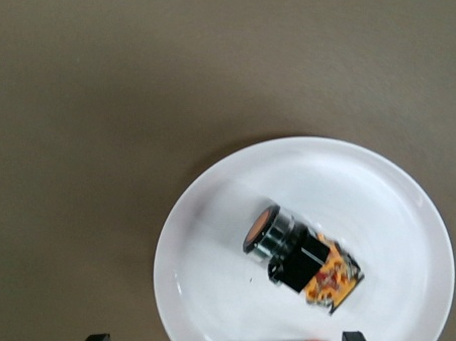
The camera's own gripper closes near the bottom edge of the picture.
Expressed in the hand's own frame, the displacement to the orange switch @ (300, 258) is four centimetres to the right, two centimetres up and six centimetres forward.
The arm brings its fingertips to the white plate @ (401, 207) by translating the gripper ten centimetres to the right, four centimetres up and eight centimetres forward.
